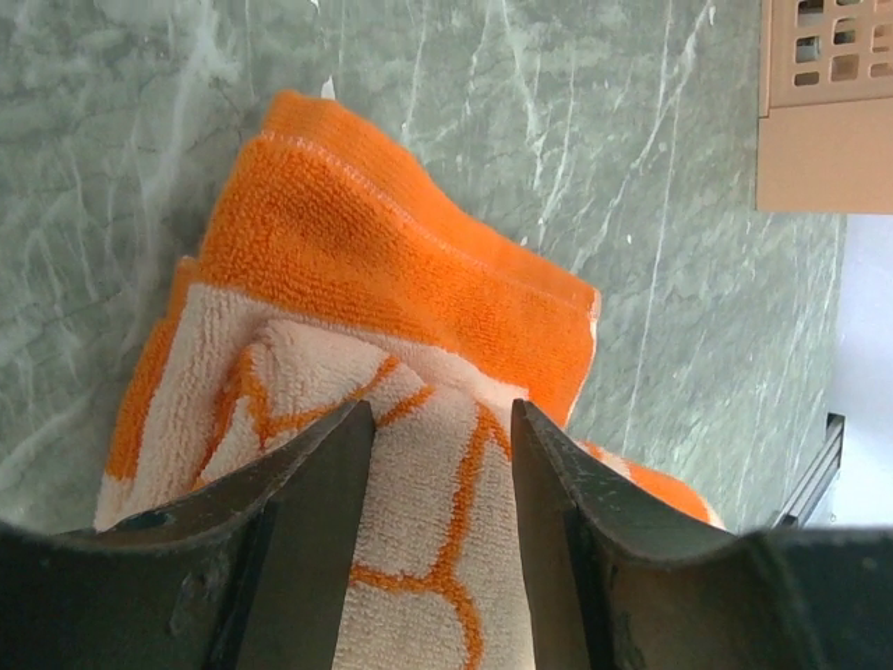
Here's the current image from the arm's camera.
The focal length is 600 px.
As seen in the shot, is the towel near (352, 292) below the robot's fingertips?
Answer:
no
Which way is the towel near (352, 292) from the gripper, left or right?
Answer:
left
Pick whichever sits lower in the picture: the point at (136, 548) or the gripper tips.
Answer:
the point at (136, 548)
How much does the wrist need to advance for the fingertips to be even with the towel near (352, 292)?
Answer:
roughly 1.2 in
